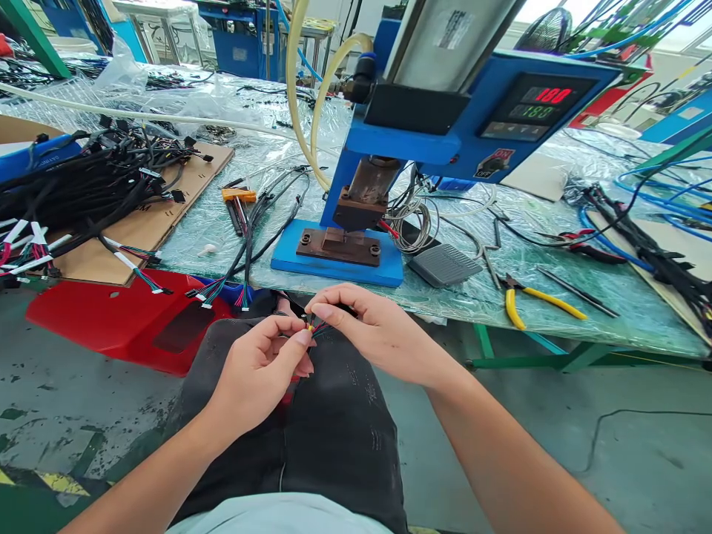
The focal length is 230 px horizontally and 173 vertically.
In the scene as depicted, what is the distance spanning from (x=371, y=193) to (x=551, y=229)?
532 mm

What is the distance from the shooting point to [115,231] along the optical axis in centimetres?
28.9

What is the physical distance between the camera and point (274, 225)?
40.5cm

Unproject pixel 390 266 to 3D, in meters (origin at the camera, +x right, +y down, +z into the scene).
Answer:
(0.050, -0.001, 0.384)

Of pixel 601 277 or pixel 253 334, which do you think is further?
pixel 601 277

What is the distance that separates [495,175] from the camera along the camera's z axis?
0.867 ft

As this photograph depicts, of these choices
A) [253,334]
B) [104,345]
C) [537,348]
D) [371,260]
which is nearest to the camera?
[253,334]

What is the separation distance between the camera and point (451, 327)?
4.332 ft

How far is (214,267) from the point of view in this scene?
31.3 centimetres

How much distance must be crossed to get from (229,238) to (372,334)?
0.307 metres

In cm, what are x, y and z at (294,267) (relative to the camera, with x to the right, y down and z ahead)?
(-9.3, 0.1, 34.1)

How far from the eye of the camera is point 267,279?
326 millimetres

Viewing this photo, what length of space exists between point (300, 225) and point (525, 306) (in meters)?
0.397

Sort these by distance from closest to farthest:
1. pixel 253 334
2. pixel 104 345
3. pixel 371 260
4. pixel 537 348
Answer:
1. pixel 253 334
2. pixel 371 260
3. pixel 104 345
4. pixel 537 348

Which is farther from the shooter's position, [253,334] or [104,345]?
[104,345]

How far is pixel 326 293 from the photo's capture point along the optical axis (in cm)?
22.6

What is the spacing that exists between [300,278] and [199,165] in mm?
445

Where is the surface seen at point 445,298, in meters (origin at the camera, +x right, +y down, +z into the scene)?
(0.132, 0.064, 0.399)

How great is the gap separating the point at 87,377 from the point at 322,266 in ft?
3.936

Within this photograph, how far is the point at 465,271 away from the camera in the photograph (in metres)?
0.415

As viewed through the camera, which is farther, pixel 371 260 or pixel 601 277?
pixel 601 277

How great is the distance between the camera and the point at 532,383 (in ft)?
4.116

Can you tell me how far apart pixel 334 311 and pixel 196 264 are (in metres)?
0.244
